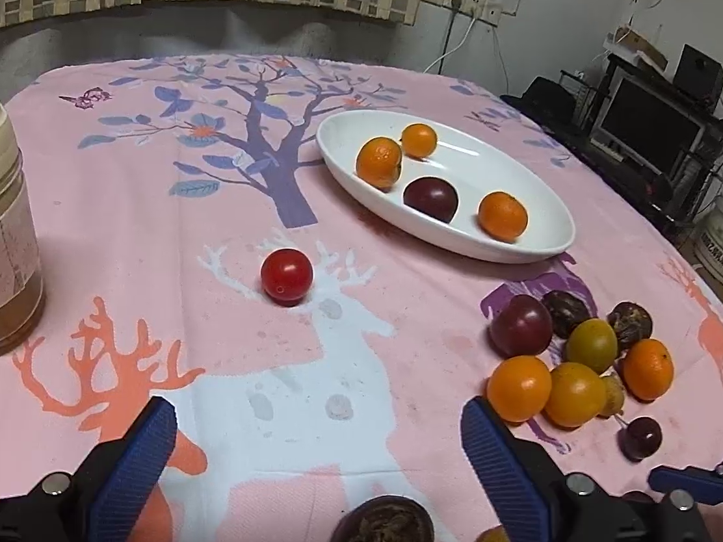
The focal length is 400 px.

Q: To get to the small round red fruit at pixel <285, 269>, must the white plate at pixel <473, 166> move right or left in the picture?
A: left
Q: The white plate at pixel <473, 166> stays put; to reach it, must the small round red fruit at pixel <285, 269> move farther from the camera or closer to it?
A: farther
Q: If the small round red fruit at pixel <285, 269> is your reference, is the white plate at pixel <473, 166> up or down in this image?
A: up
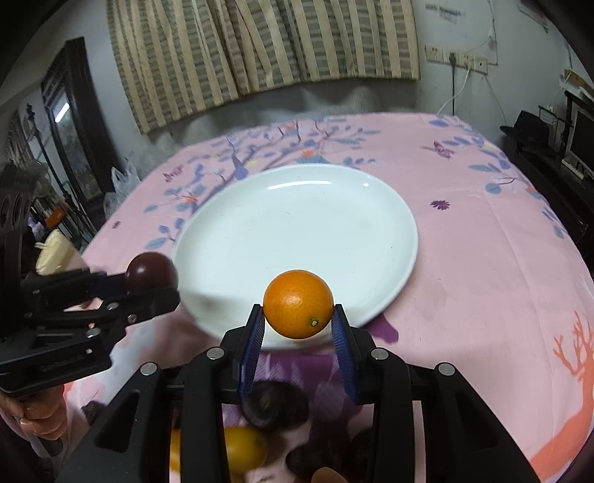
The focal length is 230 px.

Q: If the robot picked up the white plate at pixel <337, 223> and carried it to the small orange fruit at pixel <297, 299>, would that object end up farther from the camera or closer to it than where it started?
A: closer
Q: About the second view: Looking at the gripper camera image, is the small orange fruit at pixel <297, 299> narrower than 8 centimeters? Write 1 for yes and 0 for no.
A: 1
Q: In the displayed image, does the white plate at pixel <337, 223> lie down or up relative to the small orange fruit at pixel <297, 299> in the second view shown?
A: up
